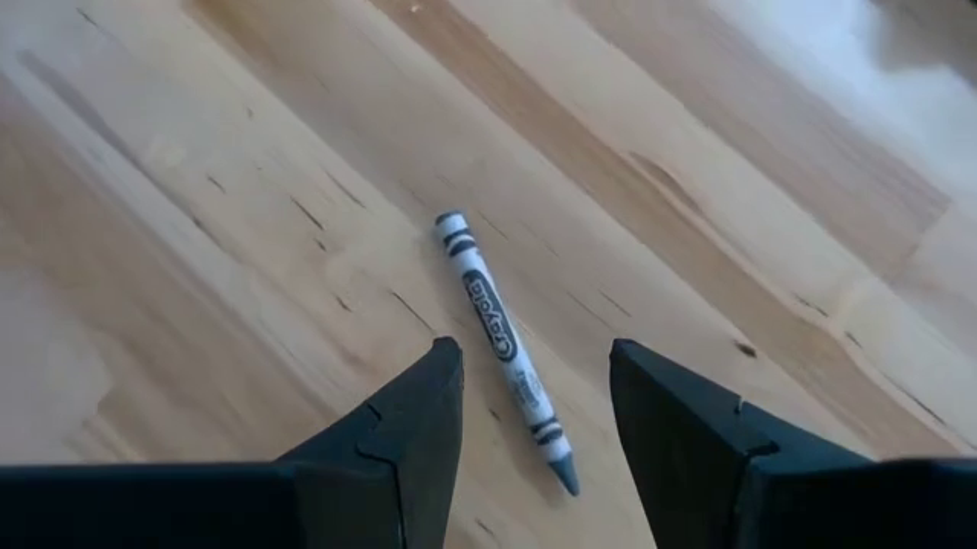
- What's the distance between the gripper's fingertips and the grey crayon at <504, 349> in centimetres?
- roughly 4 cm
